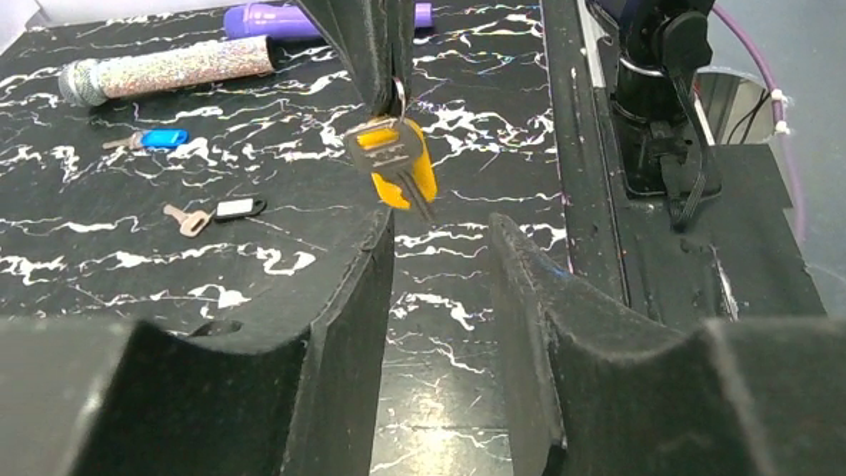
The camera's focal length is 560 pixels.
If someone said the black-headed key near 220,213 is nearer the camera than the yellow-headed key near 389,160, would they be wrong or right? wrong
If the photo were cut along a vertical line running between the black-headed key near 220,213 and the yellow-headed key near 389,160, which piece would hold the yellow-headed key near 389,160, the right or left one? right
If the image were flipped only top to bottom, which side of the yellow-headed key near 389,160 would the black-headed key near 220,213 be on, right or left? left
